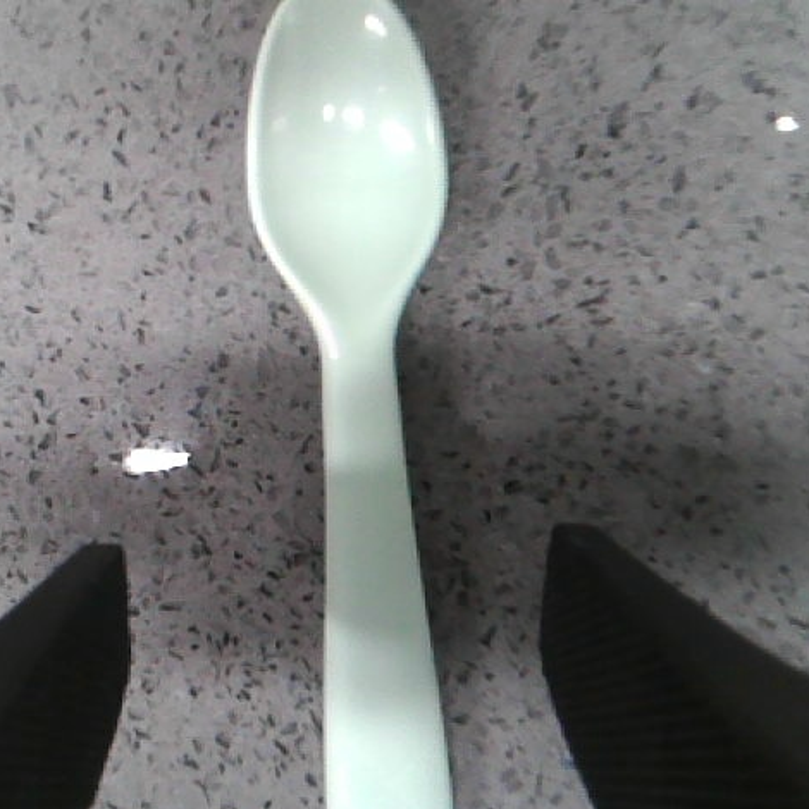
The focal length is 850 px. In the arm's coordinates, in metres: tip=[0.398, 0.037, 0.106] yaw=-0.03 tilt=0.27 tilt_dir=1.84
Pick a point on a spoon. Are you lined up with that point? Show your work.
Spoon: at (345, 129)
Spot straight below the gripper: (341, 536)
Gap right in the picture ≈ -0.001 m
Gap up in the picture ≈ 0.067 m
Picture right, in the arm's axes = (cos(yaw), sin(yaw)) = (cos(-0.03), sin(-0.03)) = (1.000, -0.030)
Picture up, in the arm's axes = (-sin(yaw), cos(yaw)) = (0.030, 1.000)
Move = gap right · picture right + gap up · picture up = -0.001 · (1.000, -0.030) + 0.067 · (0.030, 1.000) = (0.001, 0.067) m
New position = tip + move = (0.398, 0.037) + (0.001, 0.067) = (0.399, 0.104) m
Length of the move = √(0.001² + 0.067²) = 0.067 m
Lined up (within 0.02 m)? 0.067 ≥ 0.02, so no
